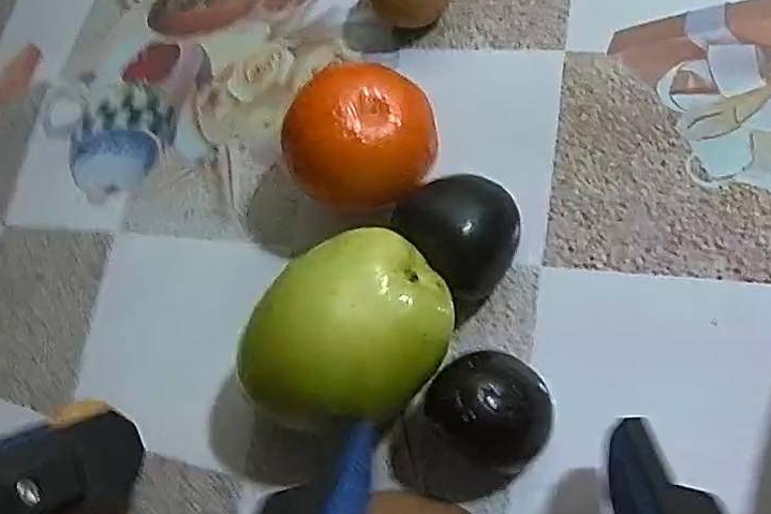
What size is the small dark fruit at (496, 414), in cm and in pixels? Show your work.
Real size ≈ 2.5 cm
Edges: (450, 363), (534, 456)
Apparent size = sqrt((534 - 450)^2 + (456 - 363)^2) = 125 px
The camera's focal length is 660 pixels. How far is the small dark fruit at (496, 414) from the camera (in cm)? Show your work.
Depth = focal length * real size / apparent size = 660 * 2.5 / 125 = 13.2 cm
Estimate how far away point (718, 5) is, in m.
0.166
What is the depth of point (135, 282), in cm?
17.7
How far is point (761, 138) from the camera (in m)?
0.152
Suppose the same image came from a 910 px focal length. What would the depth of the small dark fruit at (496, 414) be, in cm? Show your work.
Depth = focal length * real size / apparent size = 910 * 2.5 / 125 = 18.2 cm
